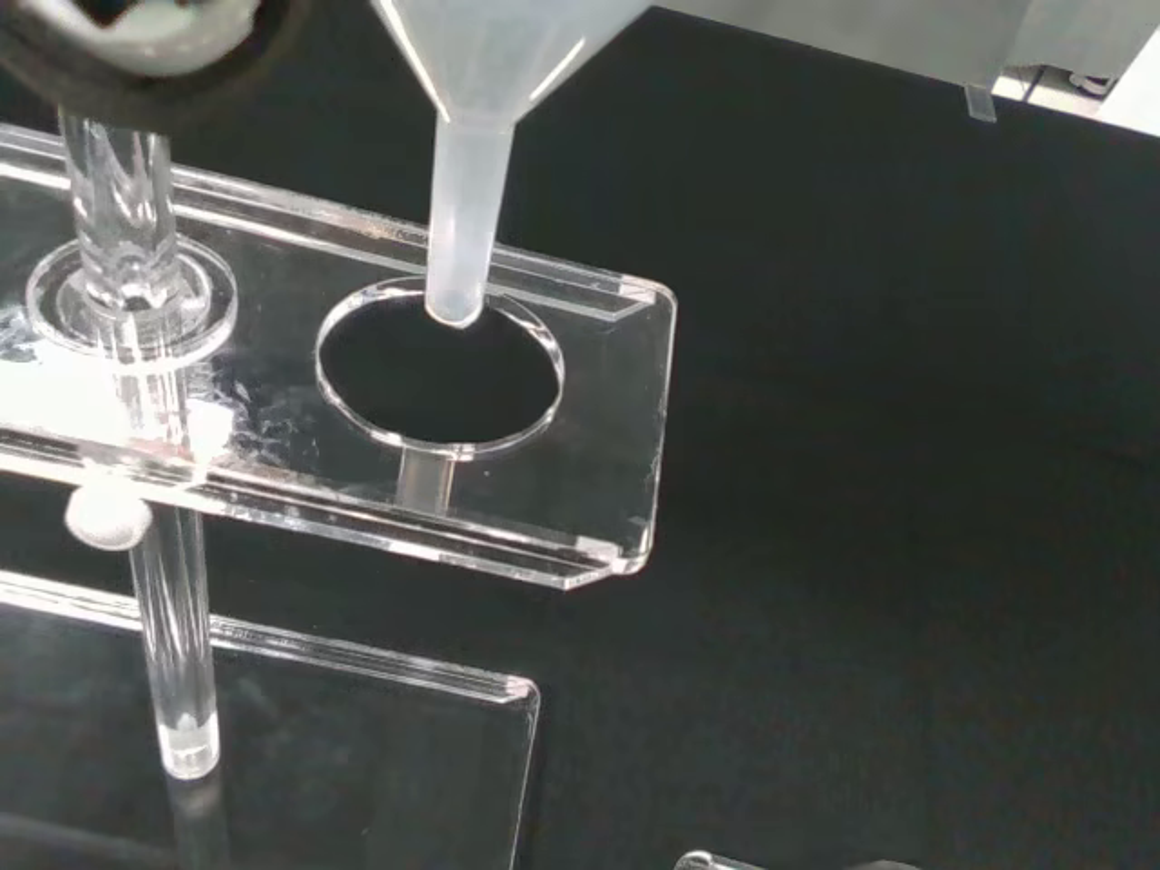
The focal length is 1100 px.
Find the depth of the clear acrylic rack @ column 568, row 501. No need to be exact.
187 mm
